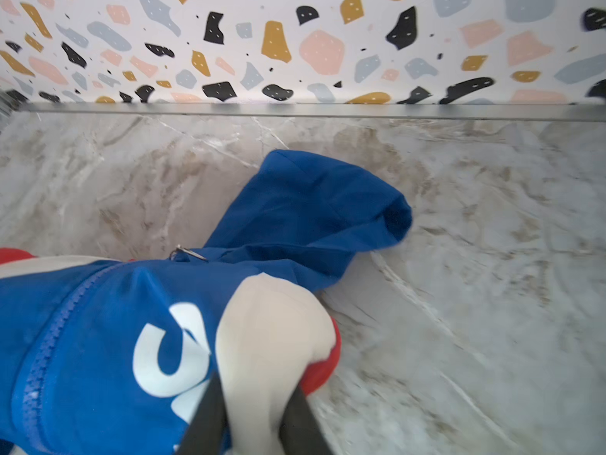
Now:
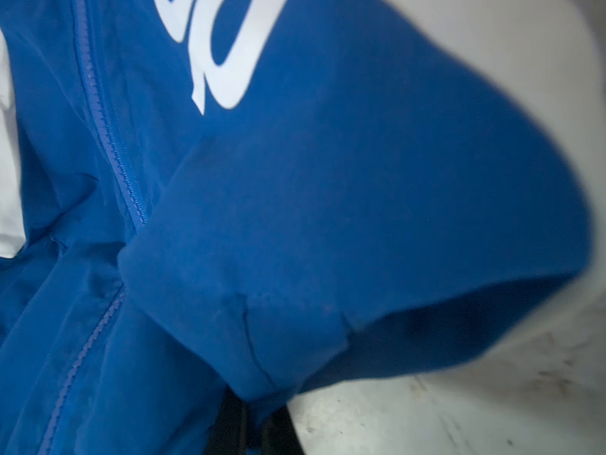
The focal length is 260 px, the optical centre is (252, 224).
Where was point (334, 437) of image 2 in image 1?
out of view
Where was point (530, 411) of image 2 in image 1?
out of view
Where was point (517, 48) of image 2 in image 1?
[401, 352]
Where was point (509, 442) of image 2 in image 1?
out of view
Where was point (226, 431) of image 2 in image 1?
on the gripper
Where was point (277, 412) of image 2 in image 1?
on the gripper
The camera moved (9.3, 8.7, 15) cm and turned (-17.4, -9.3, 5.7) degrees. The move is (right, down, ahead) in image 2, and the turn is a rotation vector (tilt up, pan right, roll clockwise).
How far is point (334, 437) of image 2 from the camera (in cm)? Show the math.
In image 1: out of view, so can't triangulate
Depth: about 12.4 cm
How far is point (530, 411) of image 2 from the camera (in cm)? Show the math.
In image 1: out of view, so can't triangulate
Depth: about 9.7 cm
